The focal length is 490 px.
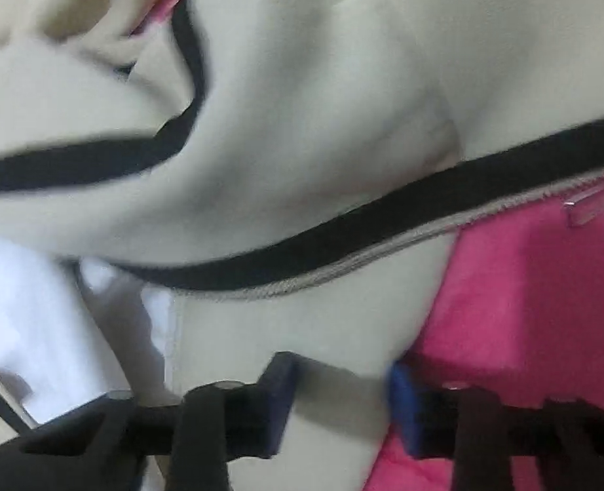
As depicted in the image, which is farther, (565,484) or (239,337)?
(239,337)

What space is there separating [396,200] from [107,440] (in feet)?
0.30

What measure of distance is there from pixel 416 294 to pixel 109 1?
0.20 metres

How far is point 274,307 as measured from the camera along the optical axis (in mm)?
151

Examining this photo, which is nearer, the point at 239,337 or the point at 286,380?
the point at 286,380

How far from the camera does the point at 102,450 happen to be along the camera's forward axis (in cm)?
6.8

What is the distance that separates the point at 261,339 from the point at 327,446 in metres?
0.04

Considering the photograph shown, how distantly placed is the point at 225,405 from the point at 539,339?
0.09 metres

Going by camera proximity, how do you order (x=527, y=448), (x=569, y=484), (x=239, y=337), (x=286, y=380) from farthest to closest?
(x=239, y=337), (x=286, y=380), (x=527, y=448), (x=569, y=484)

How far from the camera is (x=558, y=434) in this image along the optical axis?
7.2 centimetres

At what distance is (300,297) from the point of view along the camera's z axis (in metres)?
0.15

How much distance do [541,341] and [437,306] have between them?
33 millimetres

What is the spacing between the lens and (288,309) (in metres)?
0.15

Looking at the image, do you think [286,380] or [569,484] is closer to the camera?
[569,484]

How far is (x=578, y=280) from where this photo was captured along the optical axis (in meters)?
0.12

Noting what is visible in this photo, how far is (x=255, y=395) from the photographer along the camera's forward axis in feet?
0.33

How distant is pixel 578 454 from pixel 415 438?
1.58 inches

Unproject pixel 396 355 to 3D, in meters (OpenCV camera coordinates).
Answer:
(0.028, 0.032, 0.141)

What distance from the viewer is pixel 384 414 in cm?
14.2

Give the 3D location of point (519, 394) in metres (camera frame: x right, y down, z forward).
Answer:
(0.062, 0.043, 0.127)

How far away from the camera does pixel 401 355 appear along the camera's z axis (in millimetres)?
142

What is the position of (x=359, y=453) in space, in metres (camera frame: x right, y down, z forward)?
(0.018, 0.066, 0.144)

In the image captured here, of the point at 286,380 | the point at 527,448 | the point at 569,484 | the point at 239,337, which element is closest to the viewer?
the point at 569,484
